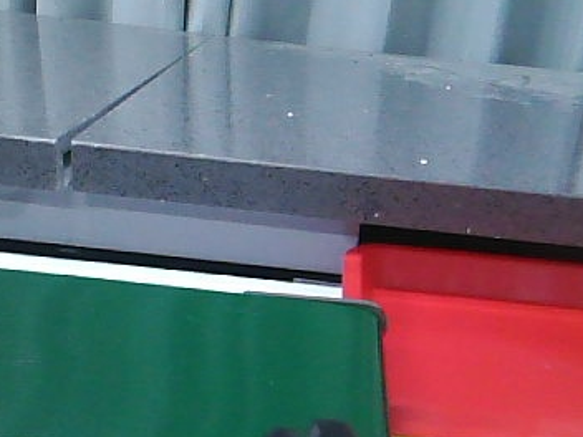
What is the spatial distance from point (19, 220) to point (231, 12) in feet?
2.259

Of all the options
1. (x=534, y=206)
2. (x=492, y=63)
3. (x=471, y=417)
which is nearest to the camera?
(x=471, y=417)

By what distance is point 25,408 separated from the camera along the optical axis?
330mm

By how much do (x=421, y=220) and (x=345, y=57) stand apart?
0.534 metres

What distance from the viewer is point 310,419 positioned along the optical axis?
1.118ft

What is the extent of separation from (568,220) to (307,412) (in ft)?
1.043

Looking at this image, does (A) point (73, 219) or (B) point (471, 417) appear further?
(A) point (73, 219)

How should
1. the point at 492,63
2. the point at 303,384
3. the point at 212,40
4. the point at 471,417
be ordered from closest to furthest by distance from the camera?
the point at 303,384
the point at 471,417
the point at 212,40
the point at 492,63

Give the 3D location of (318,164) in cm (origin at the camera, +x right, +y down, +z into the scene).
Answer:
(2.0, -3.9, 59.9)

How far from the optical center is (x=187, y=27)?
1258 millimetres

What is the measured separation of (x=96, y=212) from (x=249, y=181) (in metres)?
0.125

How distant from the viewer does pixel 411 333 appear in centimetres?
56.2

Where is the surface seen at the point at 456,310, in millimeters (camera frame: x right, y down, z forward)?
(123, 68, 602)

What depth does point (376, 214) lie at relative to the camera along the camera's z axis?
594mm

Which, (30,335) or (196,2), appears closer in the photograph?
(30,335)

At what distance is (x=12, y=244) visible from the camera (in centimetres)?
64.3

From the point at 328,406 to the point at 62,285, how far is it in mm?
170

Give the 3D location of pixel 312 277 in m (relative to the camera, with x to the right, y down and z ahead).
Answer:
(0.016, 0.046, 0.639)

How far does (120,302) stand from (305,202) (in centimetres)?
20.4

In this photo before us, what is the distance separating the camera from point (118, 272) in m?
0.623

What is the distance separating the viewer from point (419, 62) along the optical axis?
3.649 feet

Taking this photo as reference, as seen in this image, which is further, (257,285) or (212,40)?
(212,40)

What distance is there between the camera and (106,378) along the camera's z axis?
1.171ft
